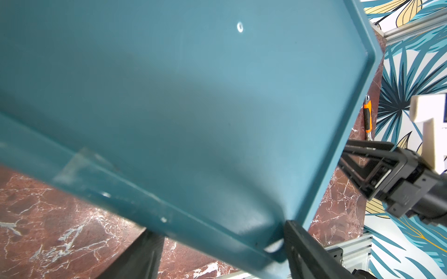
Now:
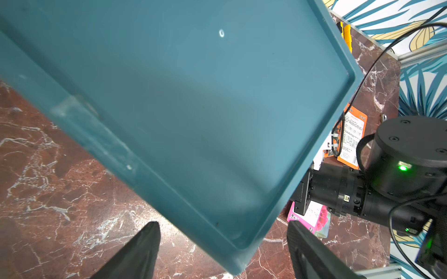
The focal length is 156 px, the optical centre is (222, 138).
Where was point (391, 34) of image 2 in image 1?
[379, 8]
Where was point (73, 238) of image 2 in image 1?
[29, 254]
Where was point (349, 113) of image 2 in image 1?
hidden
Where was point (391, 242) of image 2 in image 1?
[365, 214]
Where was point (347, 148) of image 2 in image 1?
hidden
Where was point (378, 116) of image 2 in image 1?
hidden
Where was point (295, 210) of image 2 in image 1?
hidden
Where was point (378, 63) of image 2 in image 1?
hidden
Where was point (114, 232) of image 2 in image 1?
[80, 240]
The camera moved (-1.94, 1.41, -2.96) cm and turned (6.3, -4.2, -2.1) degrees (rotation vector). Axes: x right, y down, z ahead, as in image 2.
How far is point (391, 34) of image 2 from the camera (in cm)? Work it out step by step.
Same point in image 1: (379, 8)
Lens distortion: small, but non-square pixels can throw off triangulation
Depth ~ 54.1 cm
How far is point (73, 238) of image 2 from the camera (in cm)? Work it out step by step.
Same point in image 1: (29, 254)
Lens distortion: small, but non-square pixels can throw off triangulation
Depth ~ 24.0 cm
